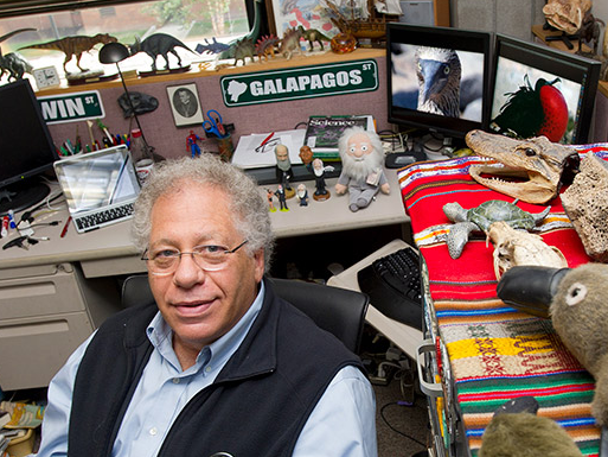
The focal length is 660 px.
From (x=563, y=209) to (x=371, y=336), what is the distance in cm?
180

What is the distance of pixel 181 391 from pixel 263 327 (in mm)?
211

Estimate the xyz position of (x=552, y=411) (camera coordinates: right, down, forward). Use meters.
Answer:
(0.32, 0.23, 0.79)

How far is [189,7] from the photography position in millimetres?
3642

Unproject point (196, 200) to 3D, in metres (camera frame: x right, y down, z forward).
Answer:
(-0.22, -0.05, 1.36)

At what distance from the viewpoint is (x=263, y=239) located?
1433mm

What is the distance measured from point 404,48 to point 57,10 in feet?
6.33

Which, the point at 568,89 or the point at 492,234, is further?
the point at 568,89

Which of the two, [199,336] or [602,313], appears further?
[199,336]

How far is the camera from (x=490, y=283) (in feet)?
3.52

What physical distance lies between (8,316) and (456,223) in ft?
6.64

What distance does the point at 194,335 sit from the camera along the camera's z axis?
4.28ft

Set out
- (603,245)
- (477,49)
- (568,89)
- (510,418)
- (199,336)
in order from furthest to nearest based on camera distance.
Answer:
(477,49)
(568,89)
(199,336)
(603,245)
(510,418)

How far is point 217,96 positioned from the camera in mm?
3076

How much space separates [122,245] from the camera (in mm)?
2464

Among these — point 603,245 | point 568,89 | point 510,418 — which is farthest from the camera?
point 568,89

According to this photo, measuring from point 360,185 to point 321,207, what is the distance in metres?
0.17

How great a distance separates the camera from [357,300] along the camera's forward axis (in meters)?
1.47

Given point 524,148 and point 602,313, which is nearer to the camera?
point 602,313

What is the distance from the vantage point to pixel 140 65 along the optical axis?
3623 mm

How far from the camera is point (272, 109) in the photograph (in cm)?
308

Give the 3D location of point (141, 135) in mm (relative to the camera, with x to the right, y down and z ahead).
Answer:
(-728, -405, 3101)

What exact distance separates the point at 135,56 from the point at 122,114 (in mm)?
602
